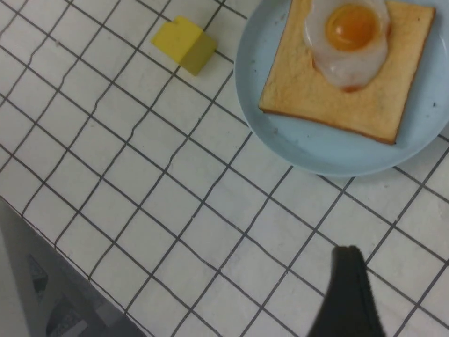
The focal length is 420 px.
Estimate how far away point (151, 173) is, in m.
0.399
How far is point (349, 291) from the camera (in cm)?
9.3
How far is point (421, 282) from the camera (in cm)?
33.2
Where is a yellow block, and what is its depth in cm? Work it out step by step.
Location: (182, 40)
Edges: (172, 59), (197, 26)
Apparent size = sqrt((197 - 172)**2 + (59 - 26)**2) = 41 px
Real size ~ 3.5 cm
Depth = focal length * real size / apparent size = 420 * 3.5 / 41 = 35.9 cm
